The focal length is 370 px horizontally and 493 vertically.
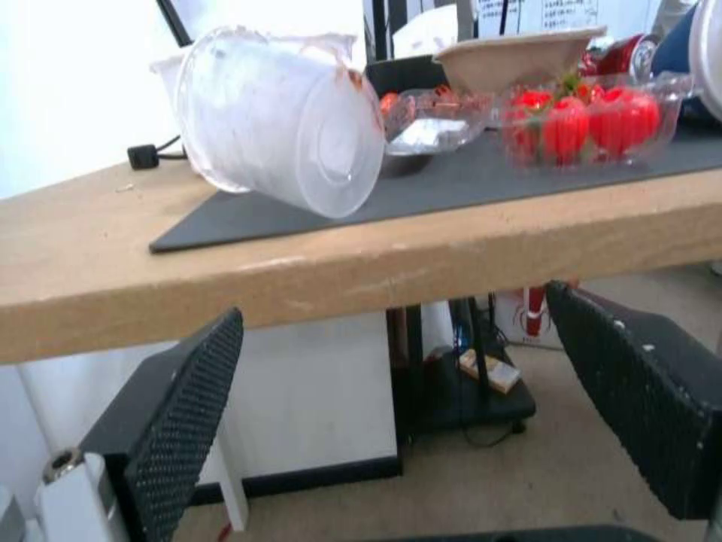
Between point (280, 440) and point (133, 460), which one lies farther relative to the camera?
point (280, 440)

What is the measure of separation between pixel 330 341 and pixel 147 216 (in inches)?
25.87

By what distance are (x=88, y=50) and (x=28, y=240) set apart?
1.987 ft

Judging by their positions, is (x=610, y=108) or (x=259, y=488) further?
(x=259, y=488)

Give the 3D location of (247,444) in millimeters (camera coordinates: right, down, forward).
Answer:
(-311, 333, 987)

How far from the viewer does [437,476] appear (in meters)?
1.021

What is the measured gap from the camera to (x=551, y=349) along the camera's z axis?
1.400 m

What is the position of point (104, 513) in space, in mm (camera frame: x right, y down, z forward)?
(-44, 29, 61)

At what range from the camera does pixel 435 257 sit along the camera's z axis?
6.15 inches

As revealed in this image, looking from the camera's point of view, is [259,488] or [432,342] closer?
[259,488]

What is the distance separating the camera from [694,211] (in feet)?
0.494

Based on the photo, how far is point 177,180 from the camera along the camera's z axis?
40.7 cm

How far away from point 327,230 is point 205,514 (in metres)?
1.065

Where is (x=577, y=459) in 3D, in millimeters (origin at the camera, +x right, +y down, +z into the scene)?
(591, 371, 1006)

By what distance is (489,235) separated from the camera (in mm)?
155

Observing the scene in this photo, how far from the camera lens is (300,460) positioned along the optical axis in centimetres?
101.3

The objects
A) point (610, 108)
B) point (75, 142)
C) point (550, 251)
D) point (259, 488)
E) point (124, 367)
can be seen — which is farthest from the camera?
point (259, 488)

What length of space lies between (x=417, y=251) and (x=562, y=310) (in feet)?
0.198

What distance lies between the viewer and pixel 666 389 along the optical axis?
72 mm

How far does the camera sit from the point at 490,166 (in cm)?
24.3

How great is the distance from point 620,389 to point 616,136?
0.498ft

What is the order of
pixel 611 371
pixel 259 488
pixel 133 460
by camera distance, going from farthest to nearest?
1. pixel 259 488
2. pixel 611 371
3. pixel 133 460

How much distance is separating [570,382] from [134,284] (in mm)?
1379
